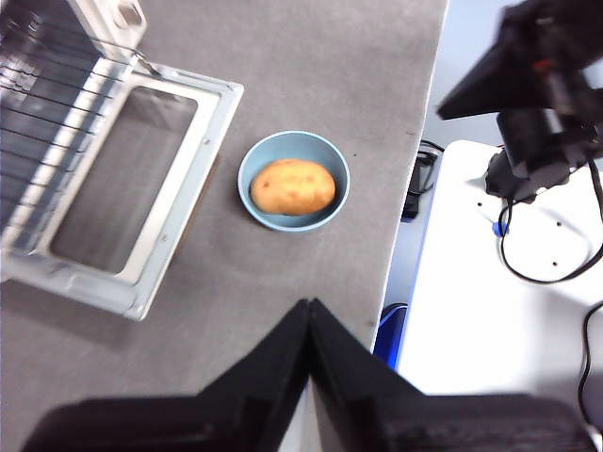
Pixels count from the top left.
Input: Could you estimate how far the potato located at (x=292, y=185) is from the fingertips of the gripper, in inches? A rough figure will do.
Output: It measures 13 in.
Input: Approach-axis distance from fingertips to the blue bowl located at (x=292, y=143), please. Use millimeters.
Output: I'd say 379 mm.
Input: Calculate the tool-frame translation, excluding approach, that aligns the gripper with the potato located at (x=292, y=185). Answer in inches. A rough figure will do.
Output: It's 1 in to the left and 2 in down.
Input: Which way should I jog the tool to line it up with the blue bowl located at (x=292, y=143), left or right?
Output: The answer is left.
